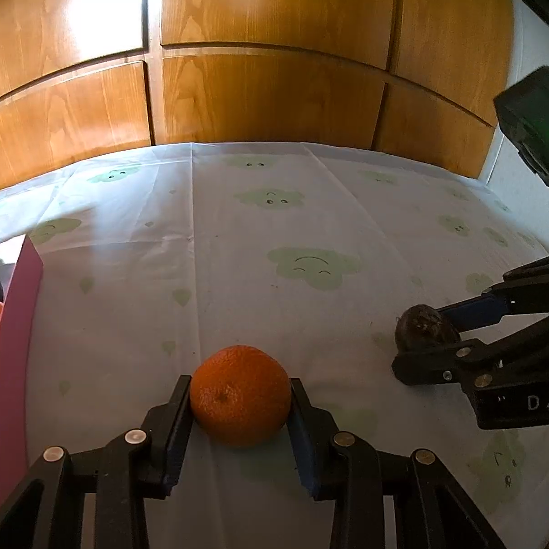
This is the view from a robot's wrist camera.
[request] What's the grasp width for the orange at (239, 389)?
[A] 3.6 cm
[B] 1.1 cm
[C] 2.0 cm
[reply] A
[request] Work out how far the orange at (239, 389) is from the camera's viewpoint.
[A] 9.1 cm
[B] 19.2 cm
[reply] A
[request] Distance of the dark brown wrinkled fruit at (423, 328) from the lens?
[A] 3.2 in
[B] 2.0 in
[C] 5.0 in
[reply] C
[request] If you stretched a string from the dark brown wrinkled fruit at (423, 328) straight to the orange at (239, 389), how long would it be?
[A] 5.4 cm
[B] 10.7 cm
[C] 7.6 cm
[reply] B
